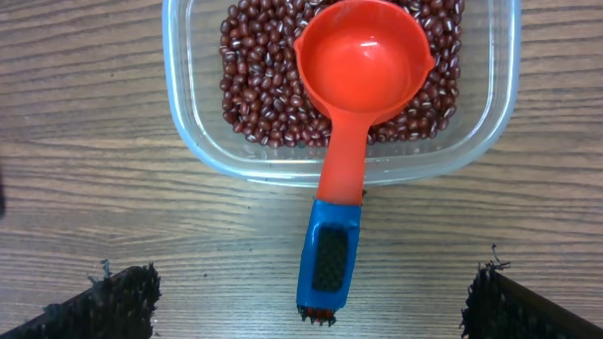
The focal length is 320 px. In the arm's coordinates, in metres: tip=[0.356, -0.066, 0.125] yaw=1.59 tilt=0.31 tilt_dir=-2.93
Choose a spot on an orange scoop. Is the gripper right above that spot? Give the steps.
Orange scoop: pixel (362, 47)
Going straight down, the gripper lands at: (322, 237)
Error right in the image: about 0.019 m
Error up in the image: about 0.089 m
Image right, in the arm's axes = (cos(yaw), sin(yaw)) = (cos(1.59), sin(1.59)) = (-0.019, 1.000)
Image up, in the arm's axes = (-sin(yaw), cos(yaw)) = (-1.000, -0.019)
Move = error right * image right + error up * image up = 0.019 * (-0.019, 1.000) + 0.089 * (-1.000, -0.019) = (-0.089, 0.017) m
New position = tip + move = (0.356, -0.066) + (-0.089, 0.017) = (0.267, -0.049) m
Length of the move = sqrt((-0.089)^2 + 0.017^2) = 0.091 m
Lined up (within 0.02 m)? 0.091 >= 0.02, so no
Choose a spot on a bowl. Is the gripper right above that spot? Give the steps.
Bowl: pixel (400, 162)
Going straight down, the gripper lands at: (322, 237)
Error right in the image: about 0.035 m
Error up in the image: about 0.030 m
Image right, in the arm's axes = (cos(yaw), sin(yaw)) = (cos(1.59), sin(1.59)) = (-0.019, 1.000)
Image up, in the arm's axes = (-sin(yaw), cos(yaw)) = (-1.000, -0.019)
Move = error right * image right + error up * image up = 0.035 * (-0.019, 1.000) + 0.030 * (-1.000, -0.019) = (-0.031, 0.034) m
New position = tip + move = (0.356, -0.066) + (-0.031, 0.034) = (0.325, -0.032) m
Length of the move = sqrt((-0.031)^2 + 0.034^2) = 0.046 m
Lined up (within 0.02 m)? 0.046 >= 0.02, so no
